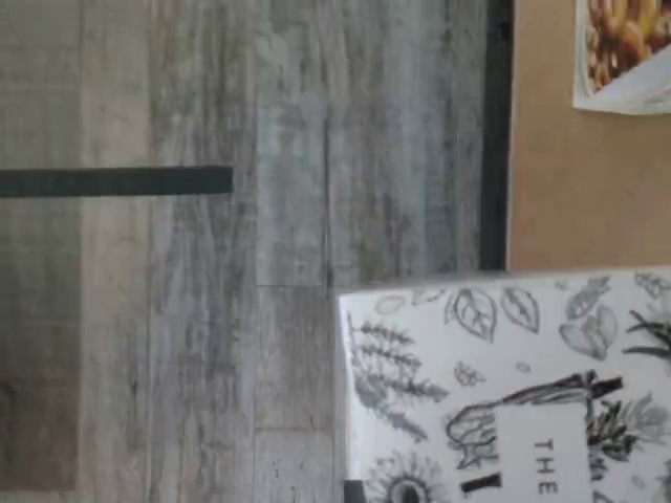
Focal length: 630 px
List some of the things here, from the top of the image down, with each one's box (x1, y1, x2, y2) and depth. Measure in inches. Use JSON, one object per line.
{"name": "brown cardboard box", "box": [508, 0, 671, 270], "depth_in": 13.7}
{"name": "white illustrated book", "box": [573, 0, 671, 115], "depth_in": 11.1}
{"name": "dark green strip", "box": [0, 166, 233, 198], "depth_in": 16.8}

